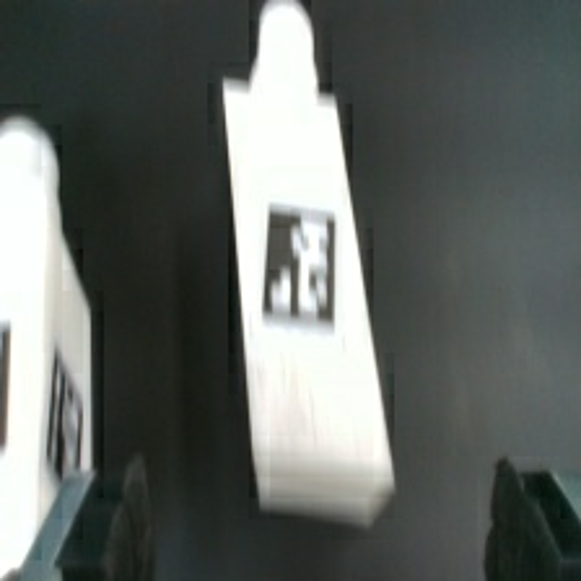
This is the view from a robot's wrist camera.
(1) Which object lies further away from the lens, point (123, 533) or point (159, 232)?
Solution: Probably point (159, 232).
(2) What is the distance between the camera and point (232, 284)?
Solution: I'd estimate 150 mm.
(3) Camera-to-point (416, 299) range?
Solution: About 151 mm.
